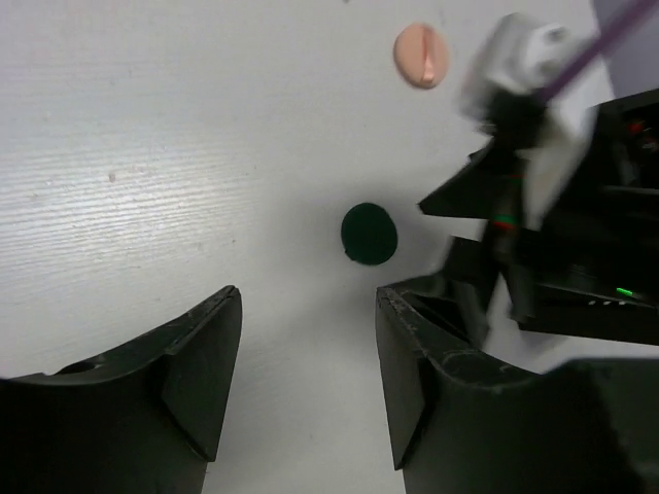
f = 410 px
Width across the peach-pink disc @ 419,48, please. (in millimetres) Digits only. 58
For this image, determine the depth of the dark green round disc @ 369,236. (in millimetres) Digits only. 341
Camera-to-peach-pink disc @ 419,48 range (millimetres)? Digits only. 370
